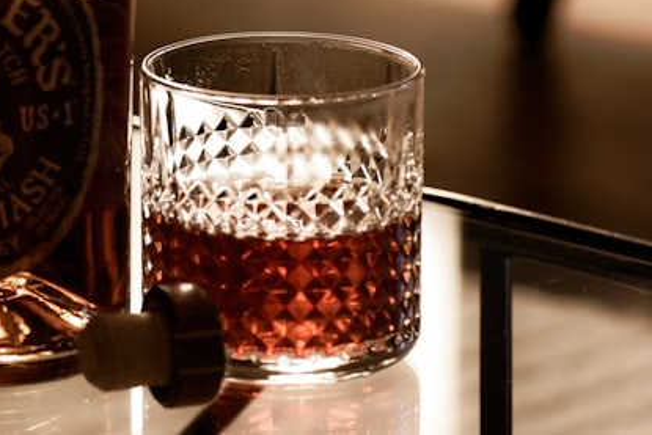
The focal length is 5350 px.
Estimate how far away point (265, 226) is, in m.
1.466
